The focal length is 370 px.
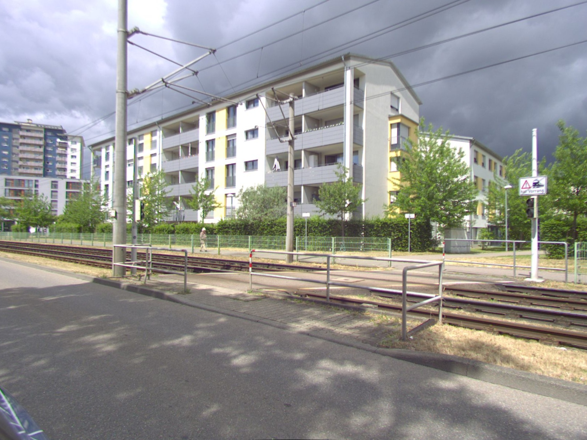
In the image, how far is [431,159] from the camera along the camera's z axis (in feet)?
74.8

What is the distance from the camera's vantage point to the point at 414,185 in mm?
25967

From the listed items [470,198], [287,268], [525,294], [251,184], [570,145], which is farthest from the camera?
[251,184]

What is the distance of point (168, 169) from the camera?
137 feet

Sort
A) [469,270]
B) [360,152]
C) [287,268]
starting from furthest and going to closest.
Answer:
[360,152], [287,268], [469,270]

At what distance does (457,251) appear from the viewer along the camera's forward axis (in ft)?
80.3

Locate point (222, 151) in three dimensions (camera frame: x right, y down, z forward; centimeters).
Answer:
(-677, -638, 3516)

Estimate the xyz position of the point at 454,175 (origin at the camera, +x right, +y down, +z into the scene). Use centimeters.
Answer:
(1061, -286, 2407)

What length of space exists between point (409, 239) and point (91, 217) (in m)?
40.0

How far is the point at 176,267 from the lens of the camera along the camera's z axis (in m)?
14.5

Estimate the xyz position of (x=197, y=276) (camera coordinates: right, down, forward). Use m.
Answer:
(-2.94, 1.68, 11.29)

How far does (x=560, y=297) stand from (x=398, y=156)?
689 inches

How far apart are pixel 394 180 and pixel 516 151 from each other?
1330cm

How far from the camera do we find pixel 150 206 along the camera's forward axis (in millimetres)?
36903

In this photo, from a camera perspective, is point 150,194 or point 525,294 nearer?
point 525,294

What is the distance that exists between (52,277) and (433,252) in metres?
21.1

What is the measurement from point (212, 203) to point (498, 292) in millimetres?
24316

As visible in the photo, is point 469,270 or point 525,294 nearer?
point 525,294

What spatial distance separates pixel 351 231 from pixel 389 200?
9107 millimetres

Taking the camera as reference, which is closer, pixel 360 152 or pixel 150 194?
pixel 360 152

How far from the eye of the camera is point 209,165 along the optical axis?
3648 cm

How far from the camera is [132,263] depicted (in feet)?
35.4

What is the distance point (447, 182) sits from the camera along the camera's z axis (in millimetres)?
23153
